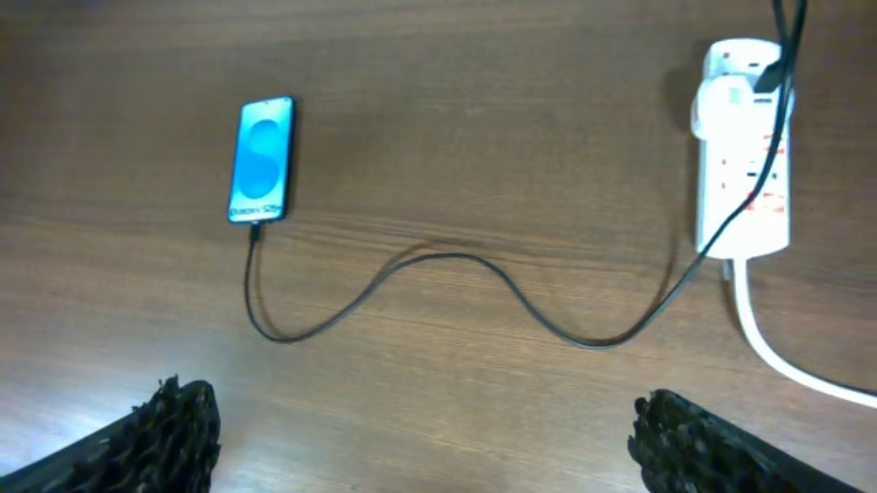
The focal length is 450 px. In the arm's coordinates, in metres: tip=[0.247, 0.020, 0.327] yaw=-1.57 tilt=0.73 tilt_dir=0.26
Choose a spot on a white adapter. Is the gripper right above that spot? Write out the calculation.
White adapter: at (735, 102)
Spot straight below the gripper: (516, 379)
Error right in the image ~ 0.195 m
Error up in the image ~ 0.226 m
Image right, in the arm's axes = (cos(yaw), sin(yaw)) = (cos(-1.57), sin(-1.57)) = (0.001, -1.000)
Image up, in the arm's axes = (-sin(yaw), cos(yaw)) = (1.000, 0.001)
Move = error right * image right + error up * image up = 0.195 * (0.001, -1.000) + 0.226 * (1.000, 0.001) = (0.226, -0.195) m
Target = tip + move = (0.247, 0.020) + (0.226, -0.195) = (0.473, -0.175) m
Distance to move = sqrt(0.226**2 + (-0.195)**2) = 0.298 m
Lined up (within 0.02 m)? 0.298 >= 0.02, so no
